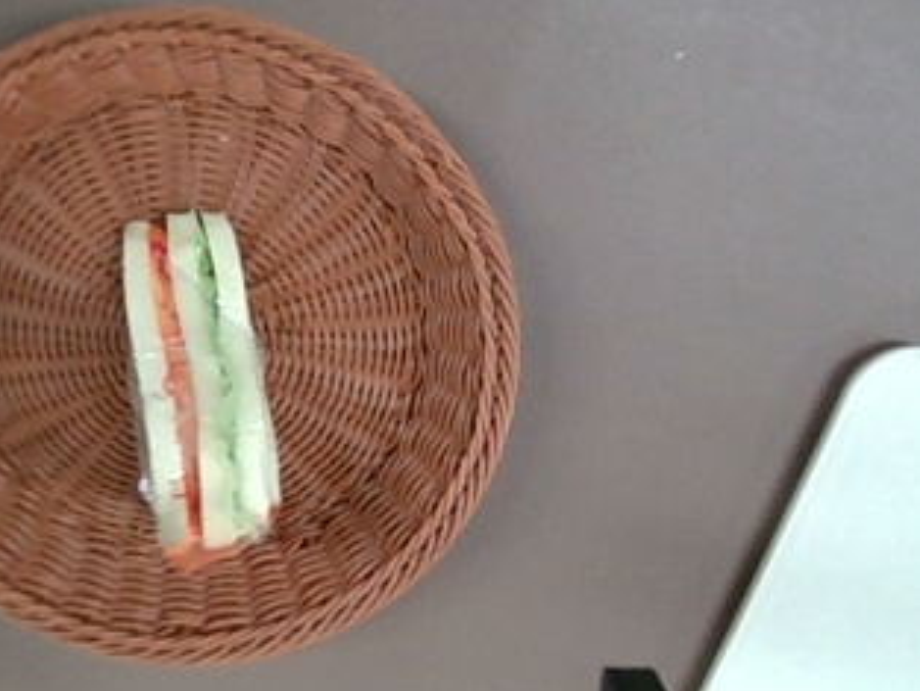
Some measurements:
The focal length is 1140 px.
The width of the sandwich at (210, 448) is 52 mm.
